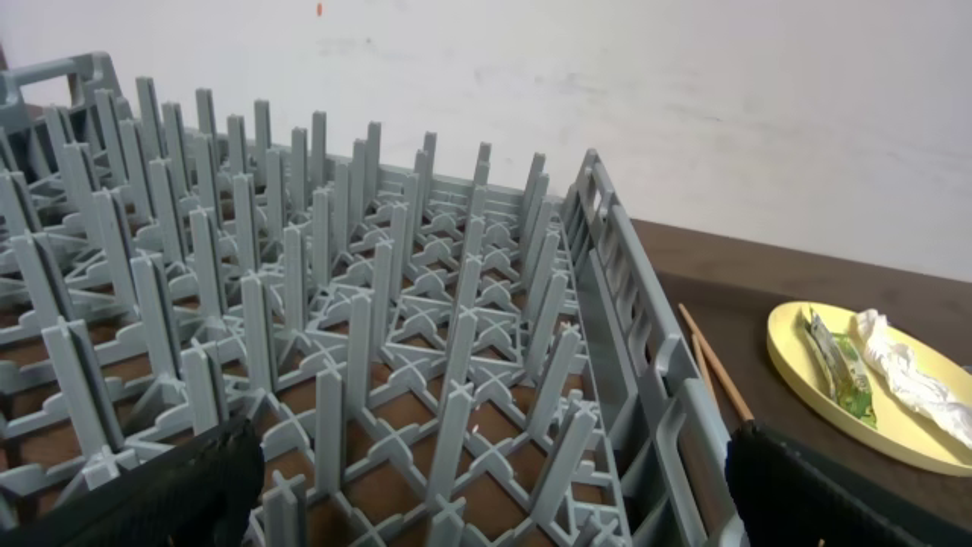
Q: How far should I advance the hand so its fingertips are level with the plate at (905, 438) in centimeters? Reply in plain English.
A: That'd be 20.0 centimetres.
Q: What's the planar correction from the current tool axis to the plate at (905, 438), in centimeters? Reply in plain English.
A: You'd move 30.7 centimetres to the right and 19.5 centimetres down.
